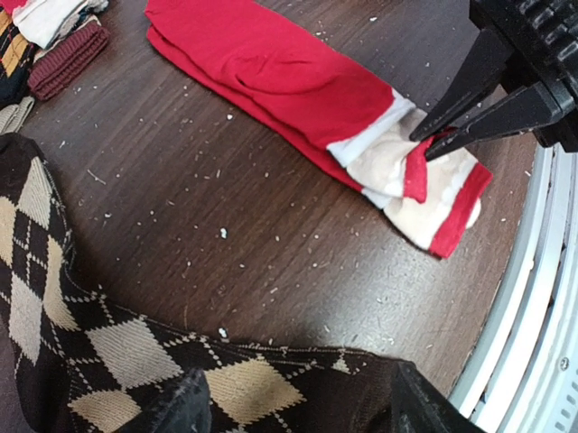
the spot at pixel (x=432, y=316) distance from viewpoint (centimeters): 15.2
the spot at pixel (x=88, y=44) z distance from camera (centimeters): 16.6
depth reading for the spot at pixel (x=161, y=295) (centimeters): 14.0
